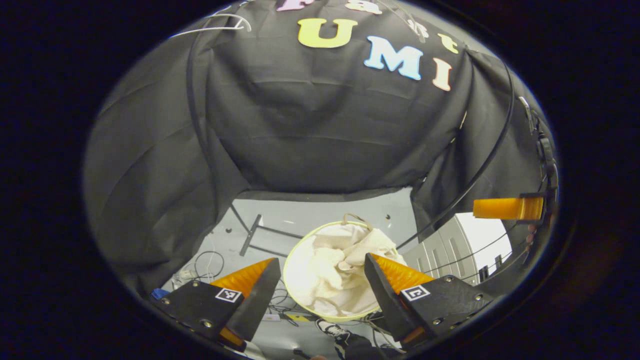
- depth reading for point (396, 196): 1225 millimeters
- farther of point (422, 158) and point (411, 137): Point (422, 158)
- 3D distance between point (447, 197) and point (355, 178): 788 millimeters
- shallower of point (447, 231) and point (355, 178): Point (447, 231)
- point (253, 227) distance to camera: 835 millimeters
